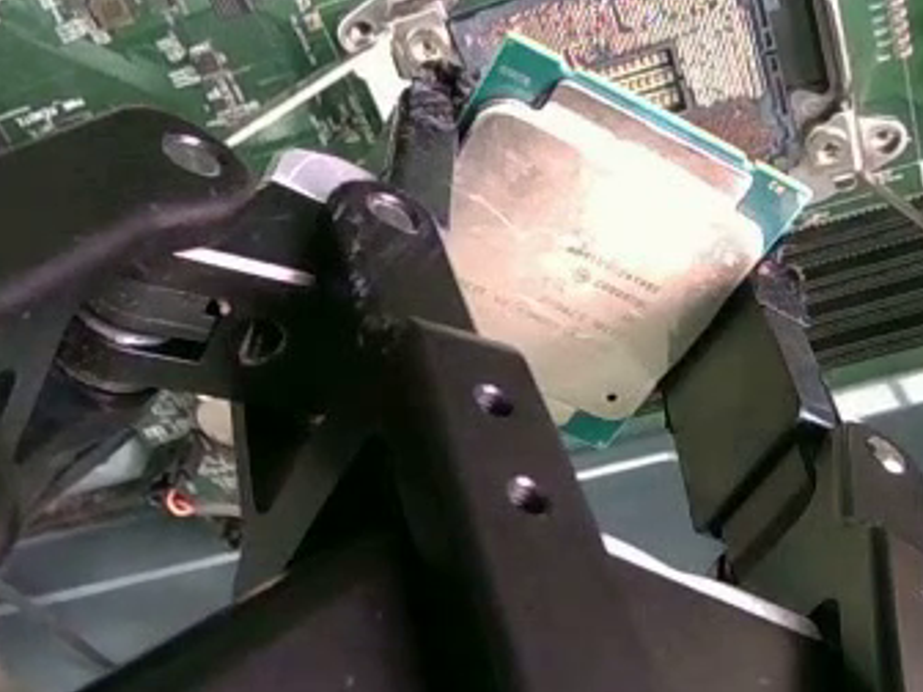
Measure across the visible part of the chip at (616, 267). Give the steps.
Physical size ≈ 3.9 cm
Edge pixels: (454, 178), (709, 319)
Size in pixels = √((709 - 454)² + (319 - 178)²) = 291 px
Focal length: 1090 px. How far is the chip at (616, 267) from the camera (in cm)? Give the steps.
Depth = focal length × physical size / size in pixels = 1090 × 3.9 / 291 = 14.6 cm
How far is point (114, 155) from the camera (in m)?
0.098
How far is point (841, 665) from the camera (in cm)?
9.1
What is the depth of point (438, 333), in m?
0.095
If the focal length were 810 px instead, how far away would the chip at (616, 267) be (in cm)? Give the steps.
Depth = focal length × physical size / size in pixels = 810 × 3.9 / 291 = 10.9 cm
